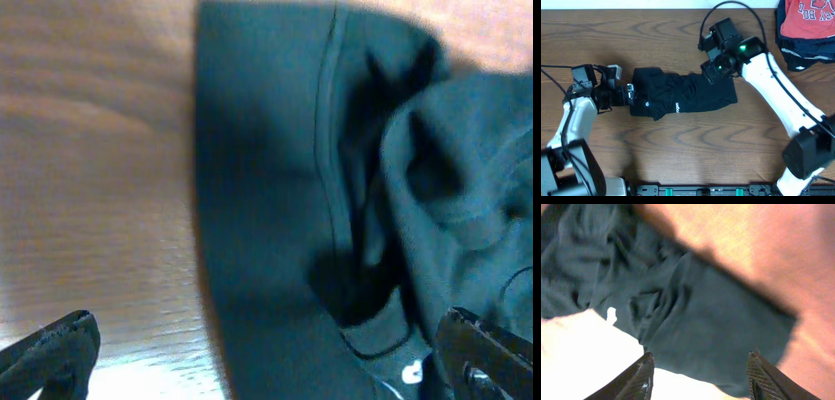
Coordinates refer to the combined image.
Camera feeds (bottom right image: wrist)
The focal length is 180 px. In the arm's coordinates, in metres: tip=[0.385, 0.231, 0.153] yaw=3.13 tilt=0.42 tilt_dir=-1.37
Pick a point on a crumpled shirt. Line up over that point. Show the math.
Crumpled shirt: pixel (689, 313)
Going straight down, the gripper lands at: (708, 329)
Offset right in the image ≈ -0.023 m
Offset up in the image ≈ 0.019 m
Image right, in the arm's axes = (cos(yaw), sin(yaw)) = (cos(3.13), sin(3.13)) = (-1.000, 0.012)
Image up, in the arm's axes = (-sin(yaw), cos(yaw)) = (-0.012, -1.000)
Move = offset right × image right + offset up × image up = -0.023 × (-1.000, 0.012) + 0.019 × (-0.012, -1.000) = (0.023, -0.019) m
Target = tip + move = (0.385, 0.231) + (0.023, -0.019) = (0.408, 0.212) m
Distance to move = √(0.023² + (-0.019)²) = 0.030 m
Already lined up (within 0.02 m)? 0.030 ≥ 0.02, so no
